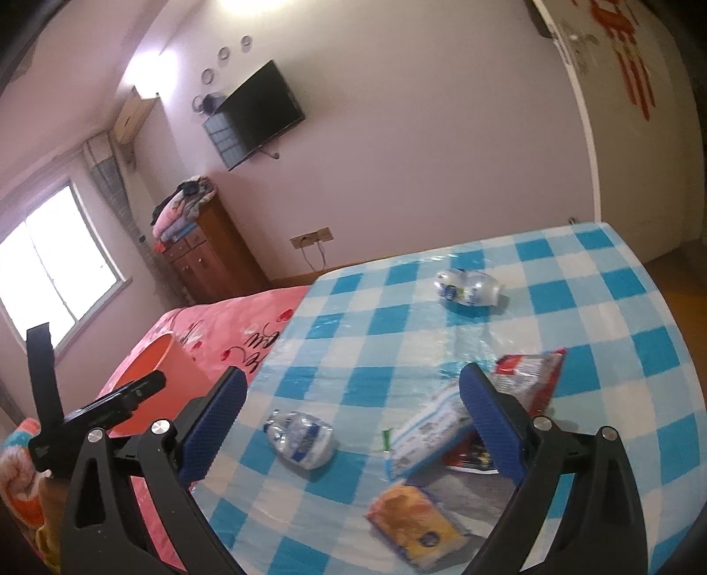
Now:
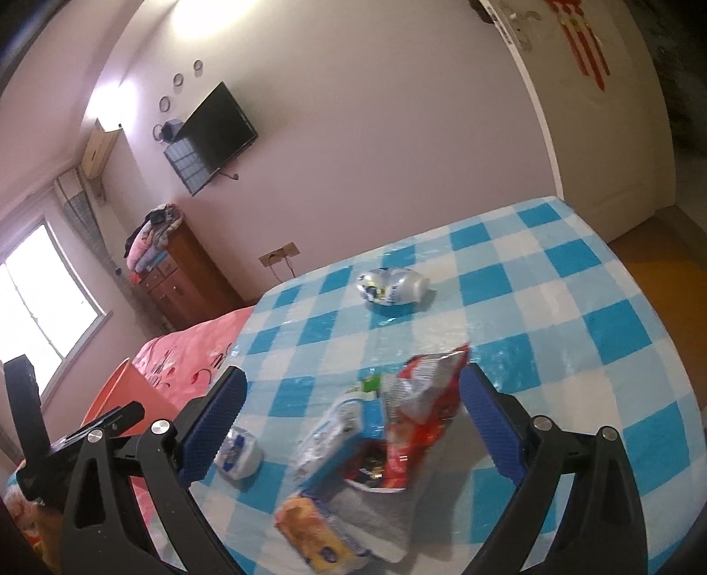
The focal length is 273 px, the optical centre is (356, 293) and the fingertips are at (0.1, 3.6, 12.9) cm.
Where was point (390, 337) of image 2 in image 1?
[469, 336]
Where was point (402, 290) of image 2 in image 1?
[481, 293]
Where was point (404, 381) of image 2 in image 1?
[504, 376]
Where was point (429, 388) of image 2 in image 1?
[535, 383]
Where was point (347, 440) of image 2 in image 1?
[461, 429]
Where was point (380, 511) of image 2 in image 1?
[482, 494]
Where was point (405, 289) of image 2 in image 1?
[485, 293]
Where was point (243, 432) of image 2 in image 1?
[316, 420]
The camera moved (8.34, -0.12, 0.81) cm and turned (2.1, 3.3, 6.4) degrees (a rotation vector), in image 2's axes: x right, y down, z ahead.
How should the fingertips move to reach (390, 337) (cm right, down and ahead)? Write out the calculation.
Same point in image 1: (469, 336)
Lens distortion: too large to triangulate
Depth ≈ 29.5 cm
Right of the camera = (x - centre x) × depth / focal length = (390 - 356) × 29.5 / 273 = 3.7 cm
Down from the camera = (y - centre y) × depth / focal length = (337 - 293) × 29.5 / 273 = 4.8 cm
Offset = (right, down, depth) - fingertips = (3.7, 4.8, 29.5) - (0.1, 3.6, 12.9) = (3.6, 1.2, 16.6) cm
Would closing now pinch that exact spot? no
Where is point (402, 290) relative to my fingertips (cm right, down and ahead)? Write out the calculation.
Same point in image 1: (481, 293)
Lens distortion: too large to triangulate
Depth ≈ 31.1 cm
Right of the camera = (x - centre x) × depth / focal length = (402 - 356) × 31.1 / 273 = 5.2 cm
Down from the camera = (y - centre y) × depth / focal length = (290 - 293) × 31.1 / 273 = -0.3 cm
Offset = (right, down, depth) - fingertips = (5.2, -0.3, 31.1) - (0.1, 3.6, 12.9) = (5.1, -3.9, 18.2) cm
Would closing now pinch that exact spot? no
